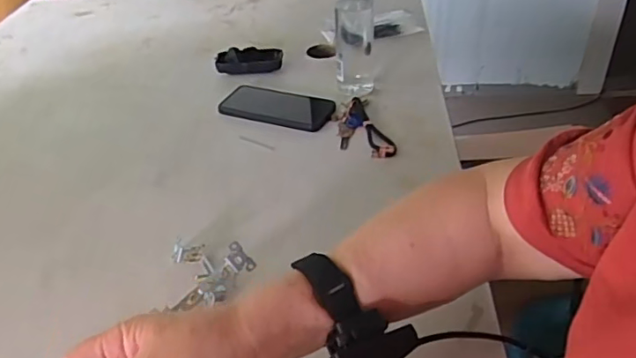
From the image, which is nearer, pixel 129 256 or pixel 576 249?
pixel 576 249

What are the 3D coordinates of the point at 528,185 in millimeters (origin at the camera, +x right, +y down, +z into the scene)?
(146, 5, 382)

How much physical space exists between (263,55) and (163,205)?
1.299 ft

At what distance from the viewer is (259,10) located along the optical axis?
48.16 inches

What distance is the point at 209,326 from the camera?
0.368 metres

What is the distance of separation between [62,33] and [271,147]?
68.0 cm

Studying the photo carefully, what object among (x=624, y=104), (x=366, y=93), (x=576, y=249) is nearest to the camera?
(x=576, y=249)

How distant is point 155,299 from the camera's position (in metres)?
0.558

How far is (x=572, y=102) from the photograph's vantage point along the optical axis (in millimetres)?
2504

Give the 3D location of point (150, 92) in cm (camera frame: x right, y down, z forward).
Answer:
(-28.8, -14.9, 94.5)

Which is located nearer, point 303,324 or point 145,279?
point 303,324

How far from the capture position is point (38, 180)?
737 millimetres

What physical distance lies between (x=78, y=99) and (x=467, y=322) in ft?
2.378

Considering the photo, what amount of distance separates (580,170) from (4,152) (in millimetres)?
756

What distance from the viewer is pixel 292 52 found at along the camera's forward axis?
101.0 cm

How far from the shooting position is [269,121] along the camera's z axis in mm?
822

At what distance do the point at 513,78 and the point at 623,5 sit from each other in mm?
519

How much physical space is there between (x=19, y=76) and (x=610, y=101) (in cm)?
234.3

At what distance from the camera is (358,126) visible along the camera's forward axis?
79.5 centimetres

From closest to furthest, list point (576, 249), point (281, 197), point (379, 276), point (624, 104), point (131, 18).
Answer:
point (576, 249) → point (379, 276) → point (281, 197) → point (131, 18) → point (624, 104)

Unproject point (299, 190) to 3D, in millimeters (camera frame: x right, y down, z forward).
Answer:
(-24, 15, 688)

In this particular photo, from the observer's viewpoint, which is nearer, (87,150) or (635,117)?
(635,117)

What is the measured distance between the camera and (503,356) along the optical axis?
474 mm
